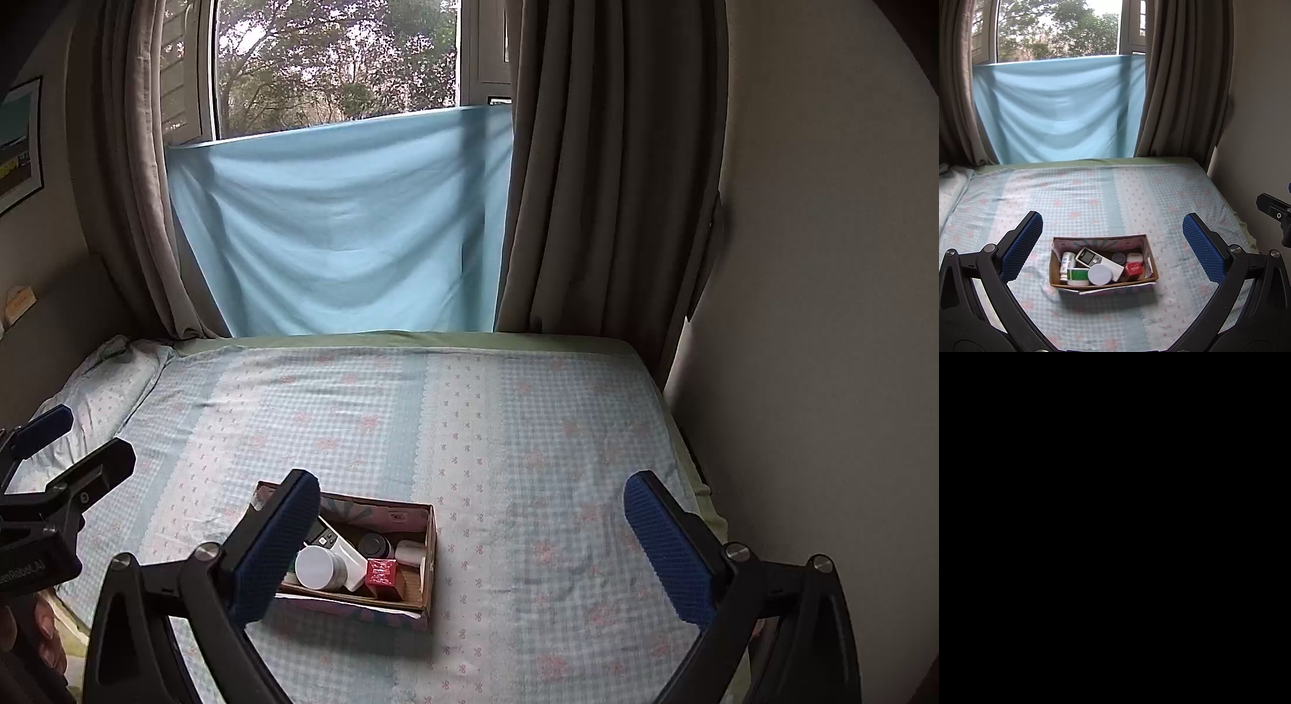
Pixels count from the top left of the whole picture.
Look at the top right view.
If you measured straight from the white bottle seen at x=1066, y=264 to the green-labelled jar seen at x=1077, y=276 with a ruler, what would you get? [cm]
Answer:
Between the white bottle seen at x=1066, y=264 and the green-labelled jar seen at x=1077, y=276, the distance is 8.6cm.
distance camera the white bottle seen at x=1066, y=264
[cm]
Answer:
From the lens, the white bottle seen at x=1066, y=264 is about 47.5cm away.
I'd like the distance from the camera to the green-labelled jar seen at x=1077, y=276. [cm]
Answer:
From where the picture was taken, the green-labelled jar seen at x=1077, y=276 is about 40.7cm away.
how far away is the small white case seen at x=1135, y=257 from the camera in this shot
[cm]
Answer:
The distance between the lens and the small white case seen at x=1135, y=257 is 54.5cm.
